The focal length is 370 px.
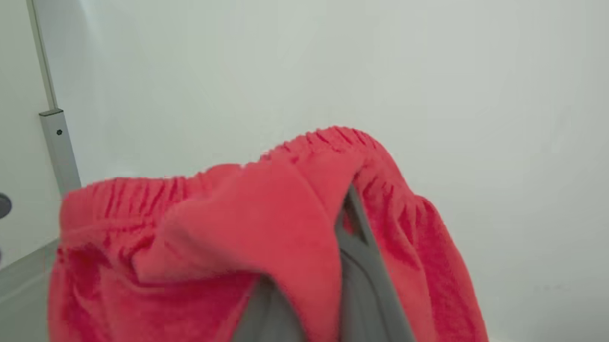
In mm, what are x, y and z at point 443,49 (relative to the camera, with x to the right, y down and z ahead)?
(171, -151, 437)

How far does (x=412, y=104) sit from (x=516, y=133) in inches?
5.30

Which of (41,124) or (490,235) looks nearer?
(490,235)

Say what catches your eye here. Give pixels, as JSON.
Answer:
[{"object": "cloth", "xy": [204, 254]}]

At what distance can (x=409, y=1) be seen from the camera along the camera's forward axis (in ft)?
1.43

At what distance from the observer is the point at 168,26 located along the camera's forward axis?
2.033 ft

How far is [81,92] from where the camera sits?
0.77 m

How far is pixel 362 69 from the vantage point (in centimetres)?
49.5

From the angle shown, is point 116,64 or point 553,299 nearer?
point 553,299

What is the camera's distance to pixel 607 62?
1.175ft

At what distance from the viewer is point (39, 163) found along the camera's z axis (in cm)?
74.4

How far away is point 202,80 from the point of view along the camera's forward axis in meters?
0.63

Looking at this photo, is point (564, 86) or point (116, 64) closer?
point (564, 86)

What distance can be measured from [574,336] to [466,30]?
1.476ft

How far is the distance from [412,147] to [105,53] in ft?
1.94

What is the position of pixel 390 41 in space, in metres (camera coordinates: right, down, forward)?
(0.110, -0.169, 0.464)

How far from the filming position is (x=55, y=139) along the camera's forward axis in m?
0.76

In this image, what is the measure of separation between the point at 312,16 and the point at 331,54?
2.30 inches
